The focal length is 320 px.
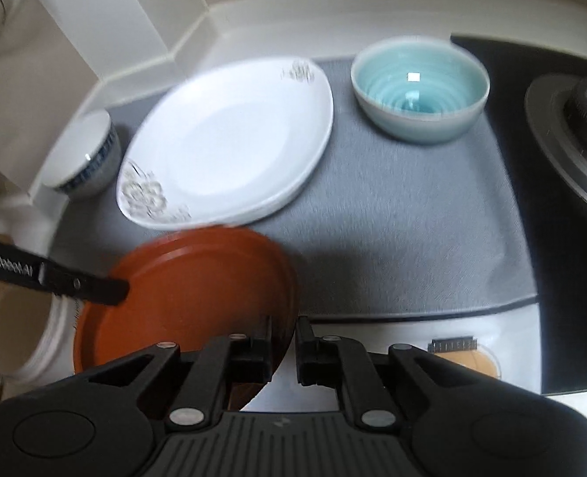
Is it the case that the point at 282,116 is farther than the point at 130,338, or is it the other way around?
the point at 282,116

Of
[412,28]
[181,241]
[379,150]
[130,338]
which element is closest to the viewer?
[130,338]

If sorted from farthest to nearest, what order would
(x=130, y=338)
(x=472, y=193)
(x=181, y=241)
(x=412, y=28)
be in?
(x=412, y=28), (x=472, y=193), (x=181, y=241), (x=130, y=338)

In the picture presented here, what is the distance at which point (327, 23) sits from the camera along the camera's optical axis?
0.399 meters

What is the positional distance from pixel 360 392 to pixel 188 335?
0.437 feet

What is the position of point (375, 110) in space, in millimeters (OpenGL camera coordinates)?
(64, 100, -239)

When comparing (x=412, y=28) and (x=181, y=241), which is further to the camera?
(x=412, y=28)

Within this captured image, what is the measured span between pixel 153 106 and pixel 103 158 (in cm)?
11.9

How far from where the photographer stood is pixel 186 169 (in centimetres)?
30.3

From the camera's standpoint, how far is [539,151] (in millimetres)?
231

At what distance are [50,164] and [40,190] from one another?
3.9 centimetres

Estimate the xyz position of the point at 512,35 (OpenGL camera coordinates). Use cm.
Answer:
(30.6, 28.2, -31.4)

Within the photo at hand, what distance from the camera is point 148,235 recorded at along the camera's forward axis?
0.291 metres

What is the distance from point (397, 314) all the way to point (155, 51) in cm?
43.2

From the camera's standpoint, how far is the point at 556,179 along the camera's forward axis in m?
0.216

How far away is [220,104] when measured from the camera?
33.3 cm

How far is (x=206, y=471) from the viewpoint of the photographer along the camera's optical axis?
0.041 m

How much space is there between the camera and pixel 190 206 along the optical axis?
10.74 inches

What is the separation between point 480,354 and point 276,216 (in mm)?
185

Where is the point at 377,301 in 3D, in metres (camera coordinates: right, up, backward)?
(0.057, -0.042, -0.215)

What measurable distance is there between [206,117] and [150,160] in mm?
77

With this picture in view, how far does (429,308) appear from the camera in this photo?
0.204m

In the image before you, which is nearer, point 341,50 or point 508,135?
point 508,135
